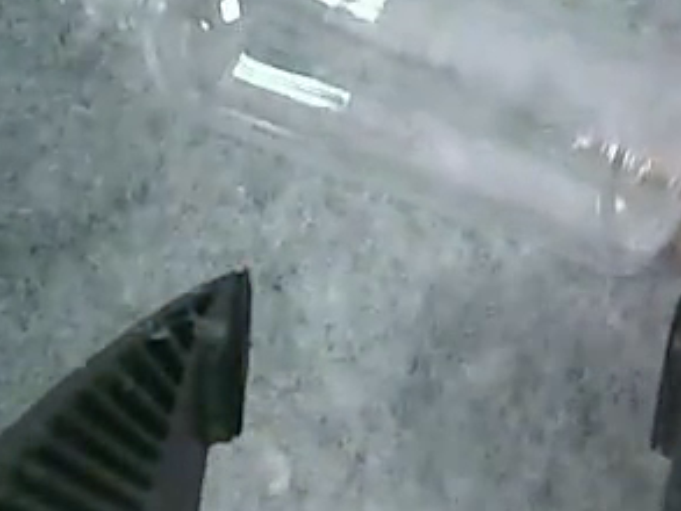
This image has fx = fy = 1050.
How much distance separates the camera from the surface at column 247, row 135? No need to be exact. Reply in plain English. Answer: The surface at column 247, row 135 is at a depth of 20 cm.
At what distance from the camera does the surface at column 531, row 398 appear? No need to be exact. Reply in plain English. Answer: Along the camera's viewing axis, the surface at column 531, row 398 is 22 cm out.
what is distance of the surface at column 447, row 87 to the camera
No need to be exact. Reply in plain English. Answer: The scene depth at the surface at column 447, row 87 is 20 cm.
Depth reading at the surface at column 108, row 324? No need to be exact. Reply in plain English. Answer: The z-distance from the camera to the surface at column 108, row 324 is 21 cm.
